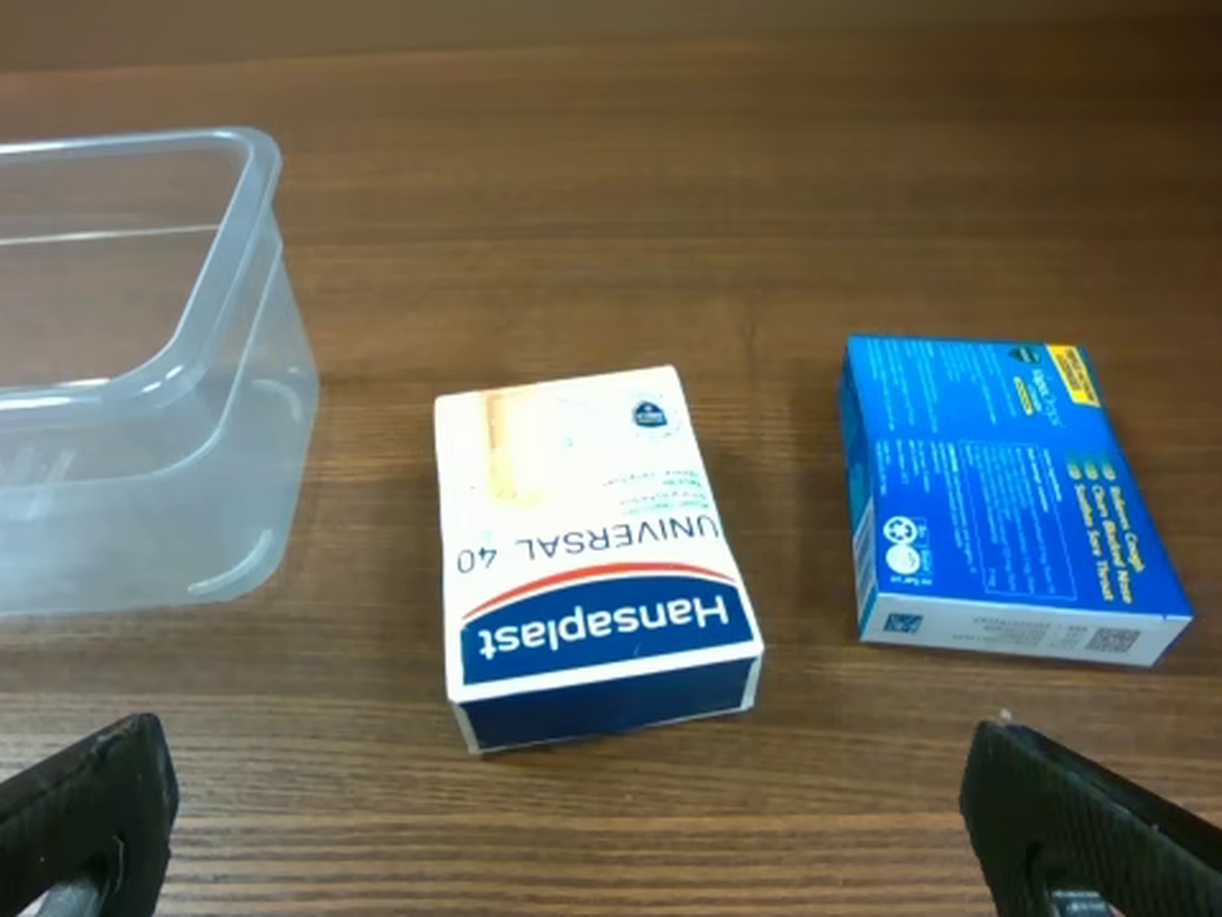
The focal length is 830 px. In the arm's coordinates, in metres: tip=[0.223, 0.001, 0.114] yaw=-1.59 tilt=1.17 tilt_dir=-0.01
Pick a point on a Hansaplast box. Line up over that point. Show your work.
Hansaplast box: pixel (594, 561)
Spot straight below the gripper: below the image
Error right in the image ≈ -0.002 m
Error up in the image ≈ 0.089 m
Image right, in the arm's axes = (cos(yaw), sin(yaw)) = (cos(-1.59), sin(-1.59)) = (-0.019, -1.000)
Image up, in the arm's axes = (-sin(yaw), cos(yaw)) = (1.000, -0.019)
Move = error right × image right + error up × image up = -0.002 × (-0.019, -1.000) + 0.089 × (1.000, -0.019) = (0.089, 0.000) m
Goal = tip + move = (0.223, 0.001) + (0.089, 0.000) = (0.312, 0.001) m
Distance to move = √(0.089² + 0.000²) = 0.089 m
Already lined up (within 0.02 m)? 0.089 ≥ 0.02, so no
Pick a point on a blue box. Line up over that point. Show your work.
Blue box: pixel (1006, 500)
Spot straight below the gripper: below the image
Error right in the image ≈ 0.119 m
Error up in the image ≈ 0.114 m
Image right, in the arm's axes = (cos(yaw), sin(yaw)) = (cos(-1.59), sin(-1.59)) = (-0.019, -1.000)
Image up, in the arm's axes = (-sin(yaw), cos(yaw)) = (1.000, -0.019)
Move = error right × image right + error up × image up = 0.119 × (-0.019, -1.000) + 0.114 × (1.000, -0.019) = (0.112, -0.121) m
Goal = tip + move = (0.223, 0.001) + (0.112, -0.121) = (0.335, -0.120) m
Distance to move = √(0.112² + (-0.121)²) = 0.165 m
Already lined up (within 0.02 m)? 0.165 ≥ 0.02, so no
